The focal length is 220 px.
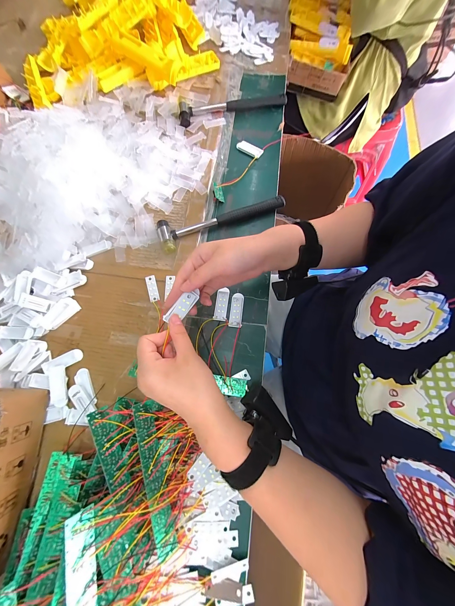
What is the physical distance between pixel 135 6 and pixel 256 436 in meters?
0.877

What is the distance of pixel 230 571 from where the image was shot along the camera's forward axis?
0.889ft

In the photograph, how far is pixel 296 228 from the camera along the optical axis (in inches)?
11.34

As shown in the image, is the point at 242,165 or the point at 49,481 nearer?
the point at 49,481

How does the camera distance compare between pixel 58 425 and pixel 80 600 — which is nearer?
pixel 80 600

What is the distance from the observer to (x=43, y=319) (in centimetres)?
35.1

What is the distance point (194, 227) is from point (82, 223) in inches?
7.82

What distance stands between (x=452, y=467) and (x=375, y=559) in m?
0.118

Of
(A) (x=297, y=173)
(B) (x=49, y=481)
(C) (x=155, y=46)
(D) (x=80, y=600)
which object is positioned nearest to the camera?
(D) (x=80, y=600)

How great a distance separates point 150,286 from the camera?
1.248 ft

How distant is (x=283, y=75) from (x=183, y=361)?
694 mm

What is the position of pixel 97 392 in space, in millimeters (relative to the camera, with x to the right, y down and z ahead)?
(-198, 136, 333)

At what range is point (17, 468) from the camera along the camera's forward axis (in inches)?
10.79

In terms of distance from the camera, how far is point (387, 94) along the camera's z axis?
26.33 inches

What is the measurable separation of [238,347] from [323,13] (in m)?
0.858

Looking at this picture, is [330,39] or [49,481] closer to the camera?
[49,481]

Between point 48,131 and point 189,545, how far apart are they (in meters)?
0.701

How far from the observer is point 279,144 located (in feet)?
1.540

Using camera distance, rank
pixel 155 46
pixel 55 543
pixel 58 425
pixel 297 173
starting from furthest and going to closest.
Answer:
pixel 297 173 → pixel 155 46 → pixel 58 425 → pixel 55 543

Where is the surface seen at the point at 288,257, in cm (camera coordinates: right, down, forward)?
(8.2, -6.1, 29.1)

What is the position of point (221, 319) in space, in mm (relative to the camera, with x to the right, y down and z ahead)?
(-9, 27, 359)

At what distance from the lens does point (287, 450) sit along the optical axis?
26.0cm

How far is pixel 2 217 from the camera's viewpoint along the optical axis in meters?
0.395
